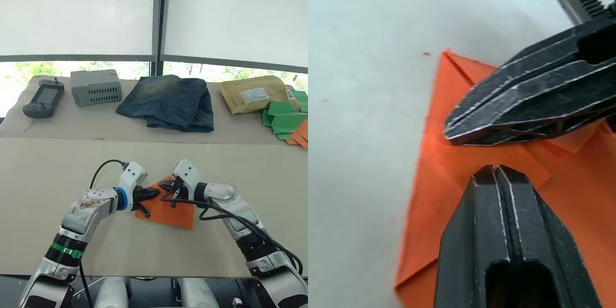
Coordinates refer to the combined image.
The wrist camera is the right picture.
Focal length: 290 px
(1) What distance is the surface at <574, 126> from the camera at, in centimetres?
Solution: 10.4 centimetres
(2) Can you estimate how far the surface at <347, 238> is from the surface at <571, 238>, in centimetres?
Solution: 6.2 centimetres
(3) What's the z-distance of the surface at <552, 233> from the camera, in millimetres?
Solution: 65 millimetres
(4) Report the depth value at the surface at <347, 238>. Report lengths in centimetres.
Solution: 8.5 centimetres
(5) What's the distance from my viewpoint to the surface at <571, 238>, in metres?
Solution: 0.066 metres
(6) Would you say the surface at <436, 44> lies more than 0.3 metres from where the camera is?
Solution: no
